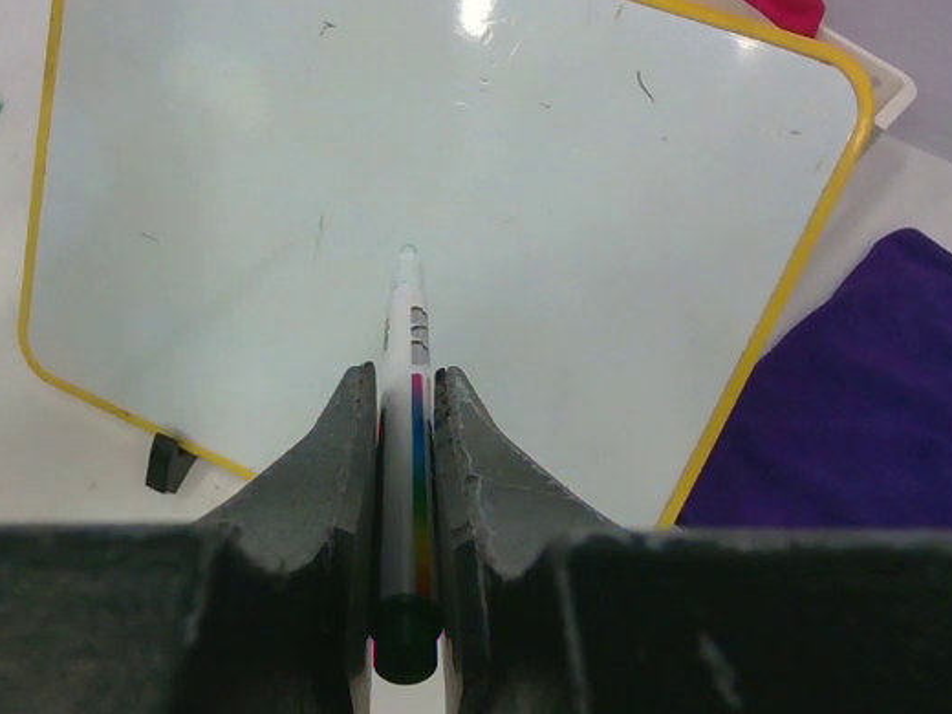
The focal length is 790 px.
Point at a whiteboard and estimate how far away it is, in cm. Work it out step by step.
Location: (343, 88)
Endpoints: (45, 111), (766, 326)
Size in pixels = sqrt((766 - 45)^2 + (326 - 111)^2) = 752 px
Real size ≈ 33.9 cm
Distance = focal length * real size / size in pixels = 790 * 33.9 / 752 = 35.6 cm
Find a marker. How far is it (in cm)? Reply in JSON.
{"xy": [407, 617], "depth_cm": 9.0}
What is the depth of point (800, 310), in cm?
52.6
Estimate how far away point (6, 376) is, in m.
0.45
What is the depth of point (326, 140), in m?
0.34
